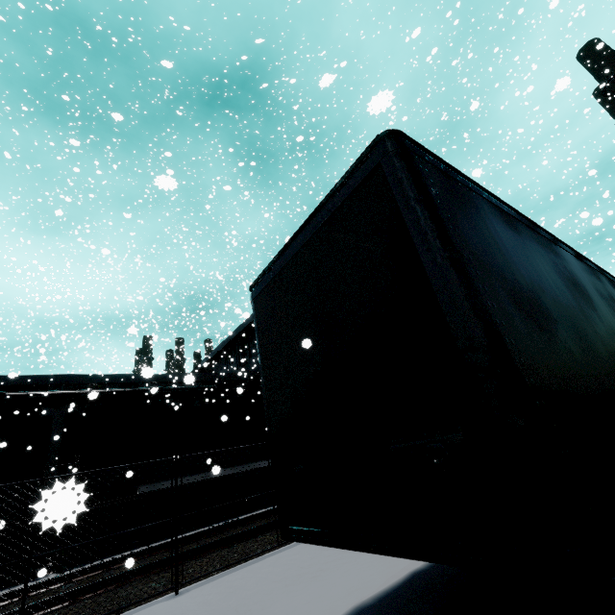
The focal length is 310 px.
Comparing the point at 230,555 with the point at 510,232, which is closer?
the point at 510,232

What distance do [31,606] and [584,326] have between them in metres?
8.98

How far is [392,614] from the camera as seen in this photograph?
2.98 m

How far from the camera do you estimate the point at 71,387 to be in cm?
2427

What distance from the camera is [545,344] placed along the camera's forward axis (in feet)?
6.91

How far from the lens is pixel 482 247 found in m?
2.32

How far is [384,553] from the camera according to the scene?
80.0 inches

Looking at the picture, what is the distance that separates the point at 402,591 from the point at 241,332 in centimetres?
3153

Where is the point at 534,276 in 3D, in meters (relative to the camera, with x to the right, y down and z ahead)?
(2.08, -0.29, 2.81)

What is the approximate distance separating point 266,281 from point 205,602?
5.49 m

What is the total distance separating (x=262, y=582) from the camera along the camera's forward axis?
5559 mm

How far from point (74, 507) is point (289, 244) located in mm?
2825

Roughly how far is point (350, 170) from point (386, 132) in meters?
0.42

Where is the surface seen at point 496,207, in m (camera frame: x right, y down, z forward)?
(1.99, -1.06, 3.24)

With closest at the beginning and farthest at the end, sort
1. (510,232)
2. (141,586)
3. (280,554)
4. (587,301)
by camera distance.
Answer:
(510,232) → (587,301) → (141,586) → (280,554)

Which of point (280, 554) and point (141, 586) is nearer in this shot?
point (141, 586)

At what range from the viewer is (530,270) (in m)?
2.83

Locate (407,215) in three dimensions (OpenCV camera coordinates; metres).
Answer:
(0.71, -0.65, 2.17)

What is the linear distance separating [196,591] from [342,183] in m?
6.93

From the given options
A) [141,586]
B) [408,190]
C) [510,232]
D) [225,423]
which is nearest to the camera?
[408,190]

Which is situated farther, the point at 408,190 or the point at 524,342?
the point at 408,190

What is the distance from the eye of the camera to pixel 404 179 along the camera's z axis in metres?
2.25

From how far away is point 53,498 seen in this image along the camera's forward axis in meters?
1.29
